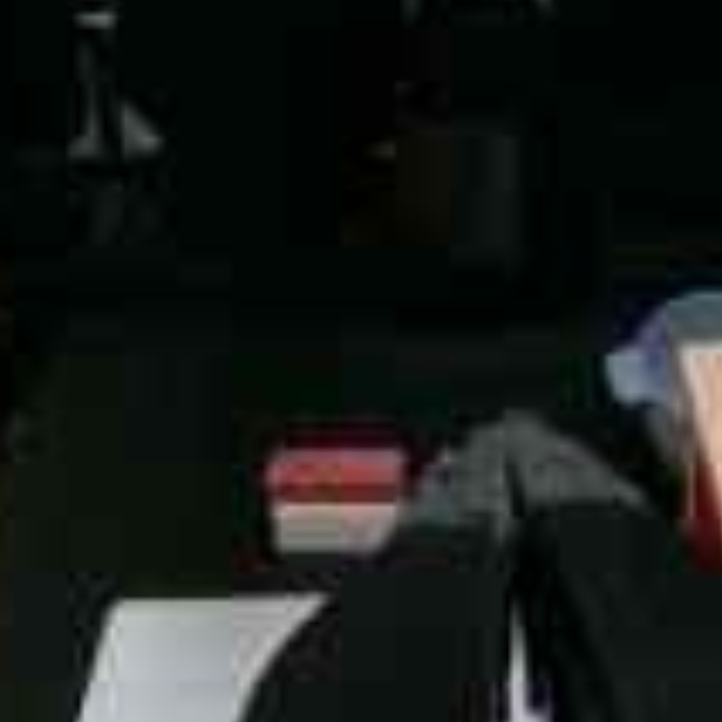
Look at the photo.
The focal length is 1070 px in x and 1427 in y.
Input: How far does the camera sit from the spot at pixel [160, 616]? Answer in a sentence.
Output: The spot at pixel [160, 616] appears at a camera distance of 58.3 centimeters.
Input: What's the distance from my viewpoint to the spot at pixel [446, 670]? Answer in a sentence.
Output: The camera is separated from the spot at pixel [446, 670] by 8.5 centimeters.
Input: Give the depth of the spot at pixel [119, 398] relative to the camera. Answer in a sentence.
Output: The range from the camera to the spot at pixel [119, 398] is 73.7 centimeters.
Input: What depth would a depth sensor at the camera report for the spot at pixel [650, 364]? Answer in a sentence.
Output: The spot at pixel [650, 364] lies at roughly 63.7 centimeters from the camera.
